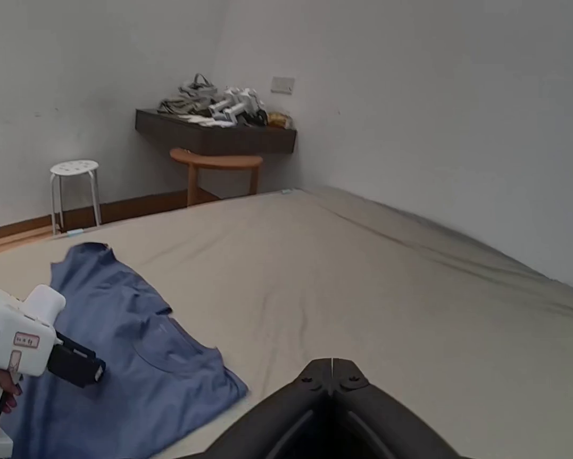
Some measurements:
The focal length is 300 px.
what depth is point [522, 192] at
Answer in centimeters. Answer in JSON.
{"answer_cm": 94.7}
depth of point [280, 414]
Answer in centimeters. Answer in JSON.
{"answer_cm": 7.5}
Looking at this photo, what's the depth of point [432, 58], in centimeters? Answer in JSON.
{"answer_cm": 108.4}
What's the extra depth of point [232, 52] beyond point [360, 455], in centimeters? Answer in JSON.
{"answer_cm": 186.8}
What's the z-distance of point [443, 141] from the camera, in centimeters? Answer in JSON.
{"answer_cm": 114.1}
